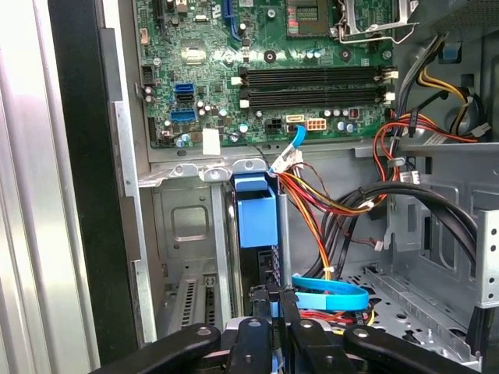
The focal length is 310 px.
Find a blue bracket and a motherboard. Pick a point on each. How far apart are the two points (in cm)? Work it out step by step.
Blue bracket: at (257, 202), depth ≈ 16.8 cm
Motherboard: at (248, 69), depth ≈ 29.1 cm
Difference in the image plane ≈ 12.1 cm
Depth difference = 29.1 − 16.8 = 12.3 cm
Distance = √(difference in the image plane² + depth difference²) = √(12.1² + 12.3²) = 17.3 cm
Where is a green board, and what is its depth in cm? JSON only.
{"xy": [199, 54], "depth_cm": 28.8}
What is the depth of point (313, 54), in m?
0.300
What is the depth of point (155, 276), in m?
0.278
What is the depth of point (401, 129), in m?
0.306
